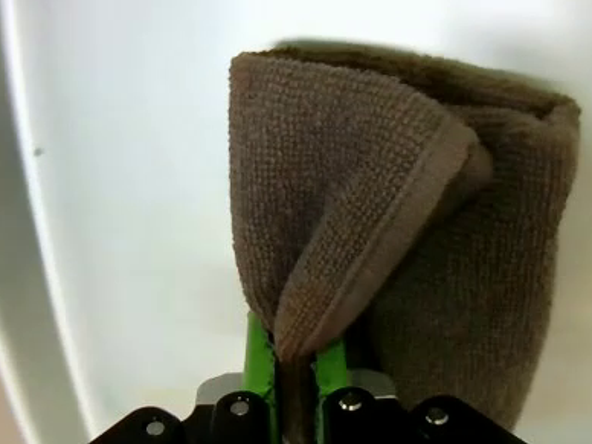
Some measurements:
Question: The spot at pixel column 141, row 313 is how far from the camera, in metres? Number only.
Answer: 0.203

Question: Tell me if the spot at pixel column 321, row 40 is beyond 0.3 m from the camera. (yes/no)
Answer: No.

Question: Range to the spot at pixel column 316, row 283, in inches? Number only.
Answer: 4.7

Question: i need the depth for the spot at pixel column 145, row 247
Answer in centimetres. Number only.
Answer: 19.0

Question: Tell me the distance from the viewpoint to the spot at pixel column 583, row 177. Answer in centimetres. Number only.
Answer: 12.8

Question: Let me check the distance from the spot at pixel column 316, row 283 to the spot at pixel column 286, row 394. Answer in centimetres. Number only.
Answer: 2.6

